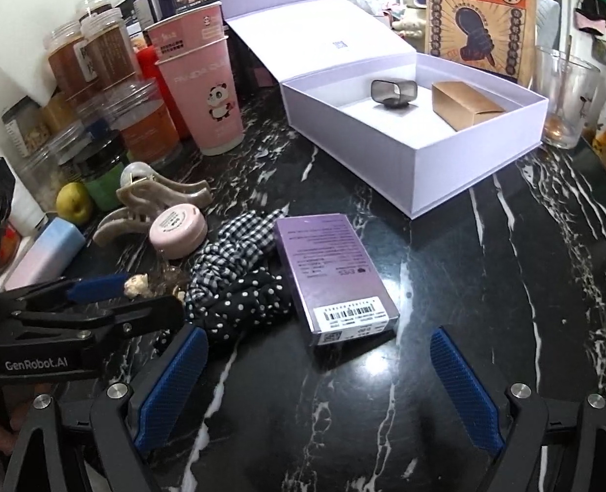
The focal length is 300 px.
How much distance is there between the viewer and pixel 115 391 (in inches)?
2.78

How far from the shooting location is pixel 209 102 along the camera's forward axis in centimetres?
29.4

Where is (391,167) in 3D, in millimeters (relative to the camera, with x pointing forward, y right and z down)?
(210, 65, -58)

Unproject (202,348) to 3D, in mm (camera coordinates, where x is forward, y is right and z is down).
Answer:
(112, -41, 41)

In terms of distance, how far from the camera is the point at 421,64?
36.6 centimetres

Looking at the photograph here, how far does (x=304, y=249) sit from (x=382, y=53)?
0.336 meters

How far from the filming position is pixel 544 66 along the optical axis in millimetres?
201

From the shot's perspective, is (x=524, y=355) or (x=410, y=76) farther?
(x=410, y=76)

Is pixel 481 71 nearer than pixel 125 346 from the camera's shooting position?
No

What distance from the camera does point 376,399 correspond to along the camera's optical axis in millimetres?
138

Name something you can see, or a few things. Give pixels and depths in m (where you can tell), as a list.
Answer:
- grey cap (393,93): 0.322 m
- orange paper bag (479,4): 0.246 m
- open lilac box (419,136)
- gold carton (465,105): 0.254 m
- glass (565,102)
- purple flat box (334,279): 0.166 m

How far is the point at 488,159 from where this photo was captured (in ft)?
0.722

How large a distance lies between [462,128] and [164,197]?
30.5cm

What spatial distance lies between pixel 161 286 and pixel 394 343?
0.512 ft

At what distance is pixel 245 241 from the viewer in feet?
0.660

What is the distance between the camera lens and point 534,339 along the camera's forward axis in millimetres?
134

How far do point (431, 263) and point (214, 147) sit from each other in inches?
10.91

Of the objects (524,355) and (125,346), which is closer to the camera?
(524,355)
